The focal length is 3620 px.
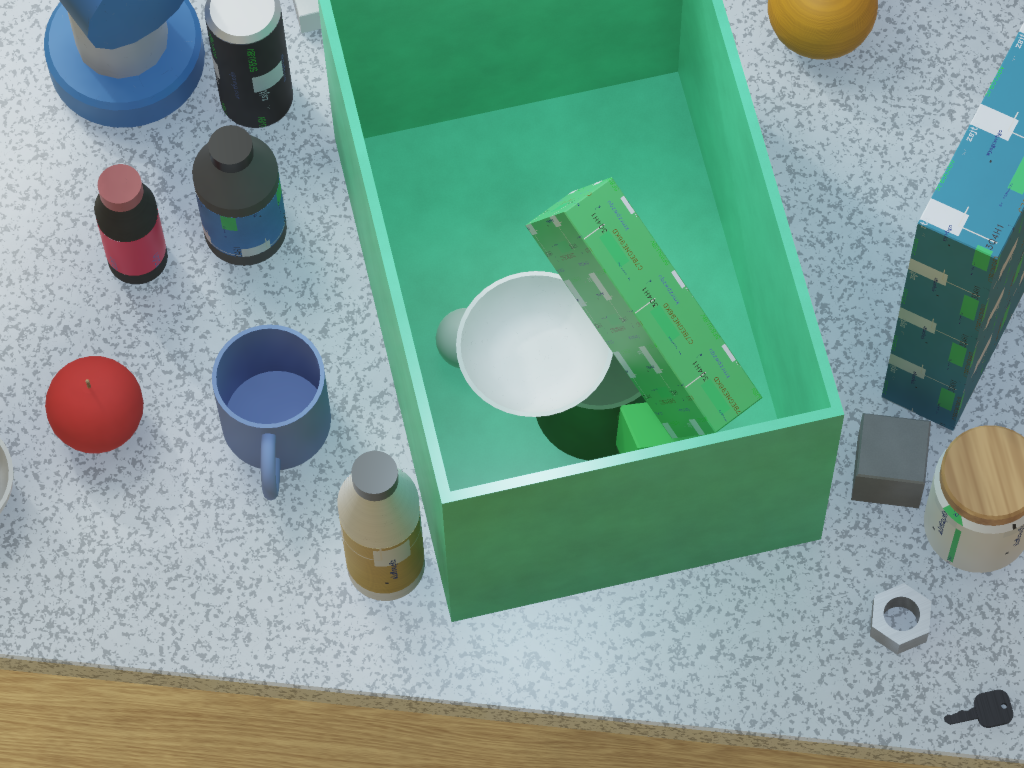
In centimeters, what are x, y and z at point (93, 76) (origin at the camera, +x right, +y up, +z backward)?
(-30.0, 22.0, -259.0)

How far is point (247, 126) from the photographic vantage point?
260.5 centimetres

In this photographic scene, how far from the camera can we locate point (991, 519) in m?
2.380

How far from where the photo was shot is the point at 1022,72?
230.7 centimetres

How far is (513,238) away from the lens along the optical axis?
8.434ft

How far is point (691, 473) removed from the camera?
231.0 cm

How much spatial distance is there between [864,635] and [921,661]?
0.138 ft

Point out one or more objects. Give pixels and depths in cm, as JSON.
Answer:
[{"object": "mug", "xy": [272, 400], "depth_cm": 252.2}, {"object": "bottle", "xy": [381, 528], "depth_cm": 235.2}]

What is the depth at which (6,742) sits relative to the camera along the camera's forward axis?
125.25 inches

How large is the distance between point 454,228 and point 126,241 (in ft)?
0.781

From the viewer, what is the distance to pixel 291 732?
318.2cm

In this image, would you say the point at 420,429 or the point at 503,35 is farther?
the point at 503,35

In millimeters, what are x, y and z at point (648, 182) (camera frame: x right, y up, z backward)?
(98, 144, -2587)

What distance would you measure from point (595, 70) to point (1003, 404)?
377mm

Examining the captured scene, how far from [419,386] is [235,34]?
34.1 centimetres

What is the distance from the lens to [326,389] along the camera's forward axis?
2.470 m

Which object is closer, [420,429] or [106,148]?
[420,429]
